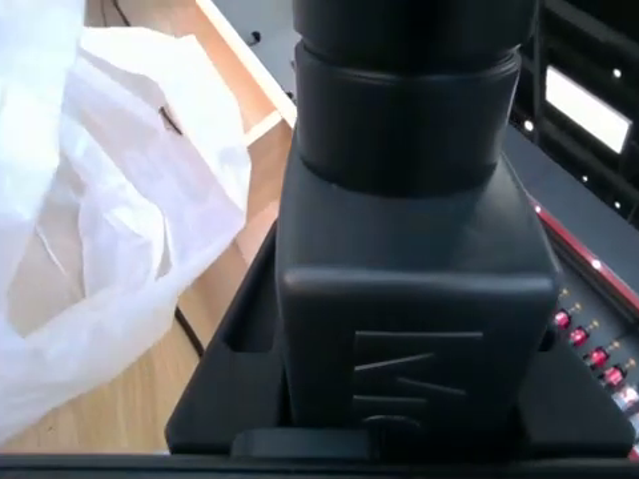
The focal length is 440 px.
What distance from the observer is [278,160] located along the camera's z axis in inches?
22.20

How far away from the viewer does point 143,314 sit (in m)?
0.245

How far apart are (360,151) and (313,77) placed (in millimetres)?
12

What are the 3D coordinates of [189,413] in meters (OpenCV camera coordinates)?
(-0.020, 0.027, 0.069)

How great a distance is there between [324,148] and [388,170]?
0.41 inches

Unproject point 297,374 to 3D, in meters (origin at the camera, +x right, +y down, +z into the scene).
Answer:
(-0.003, 0.019, 0.064)

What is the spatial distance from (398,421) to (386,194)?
0.036 metres

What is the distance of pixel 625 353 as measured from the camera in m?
1.529

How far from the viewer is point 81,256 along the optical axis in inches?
11.80

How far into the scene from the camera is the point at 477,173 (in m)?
0.066

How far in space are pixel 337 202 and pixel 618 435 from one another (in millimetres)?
55

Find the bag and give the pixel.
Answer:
(37, 240)

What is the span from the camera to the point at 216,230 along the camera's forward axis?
304mm

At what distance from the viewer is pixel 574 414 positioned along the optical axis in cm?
6.7

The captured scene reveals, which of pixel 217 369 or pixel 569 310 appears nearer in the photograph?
pixel 217 369

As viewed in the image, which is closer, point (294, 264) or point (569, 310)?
point (294, 264)

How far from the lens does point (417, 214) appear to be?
6.2 cm
